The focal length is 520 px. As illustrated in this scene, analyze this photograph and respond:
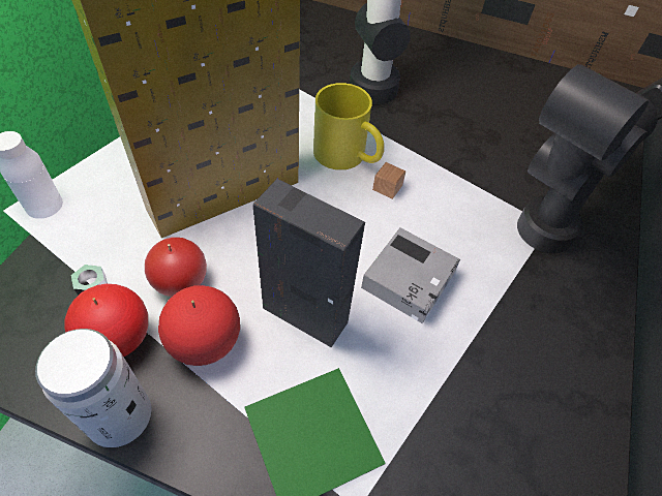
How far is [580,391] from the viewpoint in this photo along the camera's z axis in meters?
0.550

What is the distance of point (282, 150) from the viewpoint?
63.6 cm

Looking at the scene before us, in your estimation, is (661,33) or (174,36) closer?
(174,36)

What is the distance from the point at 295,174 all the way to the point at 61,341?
36.1 centimetres

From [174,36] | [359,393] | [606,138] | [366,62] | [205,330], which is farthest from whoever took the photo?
[366,62]

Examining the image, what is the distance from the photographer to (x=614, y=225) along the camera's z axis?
689 mm

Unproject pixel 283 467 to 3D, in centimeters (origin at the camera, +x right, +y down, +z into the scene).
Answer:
(-4.4, 20.4, 48.4)

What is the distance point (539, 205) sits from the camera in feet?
2.145

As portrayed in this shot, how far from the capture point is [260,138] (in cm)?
60.1

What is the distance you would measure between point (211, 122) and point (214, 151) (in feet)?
0.132

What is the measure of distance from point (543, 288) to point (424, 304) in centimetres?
16.3

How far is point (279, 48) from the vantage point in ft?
1.719

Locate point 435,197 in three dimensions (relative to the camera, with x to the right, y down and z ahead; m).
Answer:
(0.140, -0.067, 0.699)

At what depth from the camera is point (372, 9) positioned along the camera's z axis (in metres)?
0.701

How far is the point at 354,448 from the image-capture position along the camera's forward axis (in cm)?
49.8

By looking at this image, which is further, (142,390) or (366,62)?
(366,62)

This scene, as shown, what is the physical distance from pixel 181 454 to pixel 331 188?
0.371 m

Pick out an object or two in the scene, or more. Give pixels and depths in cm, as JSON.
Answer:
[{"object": "bottle", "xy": [28, 177], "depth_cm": 58.9}, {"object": "mug", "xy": [343, 133], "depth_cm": 66.6}, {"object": "box", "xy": [410, 274], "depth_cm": 58.8}, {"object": "tile", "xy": [313, 437], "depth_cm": 50.2}]
